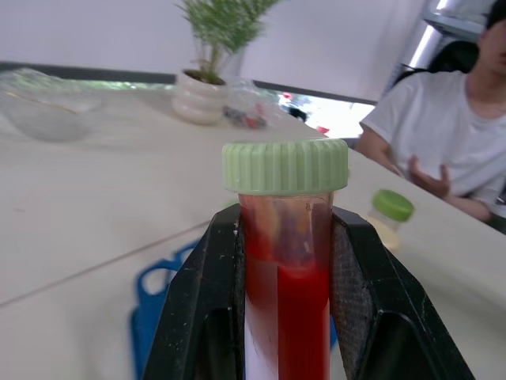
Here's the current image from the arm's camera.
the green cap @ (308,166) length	3.2cm
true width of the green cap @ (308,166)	1.3cm
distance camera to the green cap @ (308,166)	7.4cm
